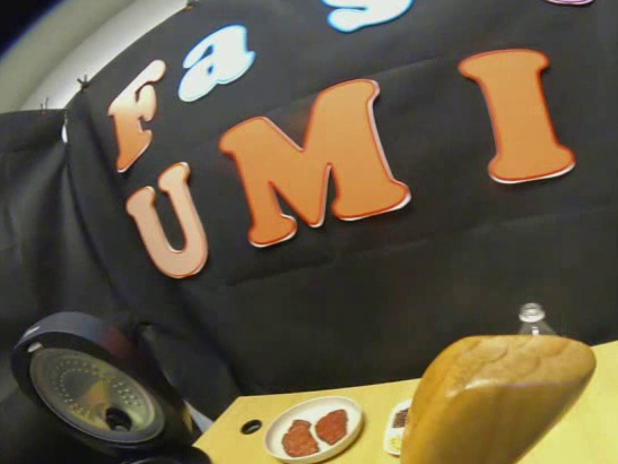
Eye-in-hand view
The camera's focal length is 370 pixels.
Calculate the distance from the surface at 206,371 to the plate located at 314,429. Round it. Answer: 0.45 metres
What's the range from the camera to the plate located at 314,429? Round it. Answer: 0.59 metres
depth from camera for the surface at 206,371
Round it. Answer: 0.92 metres
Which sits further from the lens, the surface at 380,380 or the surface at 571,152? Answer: the surface at 380,380
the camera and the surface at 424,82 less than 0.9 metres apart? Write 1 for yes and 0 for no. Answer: 1
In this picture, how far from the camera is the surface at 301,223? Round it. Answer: 0.76 metres
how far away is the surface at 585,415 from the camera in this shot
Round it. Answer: 0.33 metres
